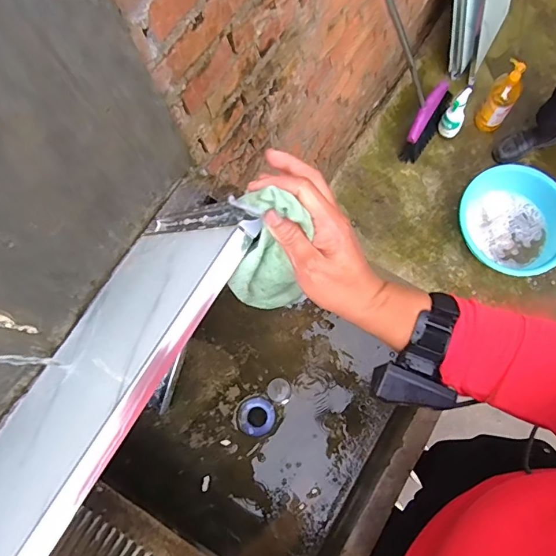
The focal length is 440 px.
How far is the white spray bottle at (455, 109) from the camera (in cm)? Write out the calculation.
Opposite edges: (470, 85), (444, 138)
Physical span ≈ 20.1 cm
Span in the image = √((470 - 444)² + (138 - 85)²) = 59 px
Depth = focal length × physical span / span in the image = 440 × 20.1 / 59 = 149.9 cm
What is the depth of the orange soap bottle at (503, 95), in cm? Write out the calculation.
Opposite edges: (523, 62), (481, 131)
Physical span ≈ 27.2 cm
Span in the image = √((523 - 481)² + (131 - 62)²) = 81 px
Depth = focal length × physical span / span in the image = 440 × 27.2 / 81 = 147.8 cm
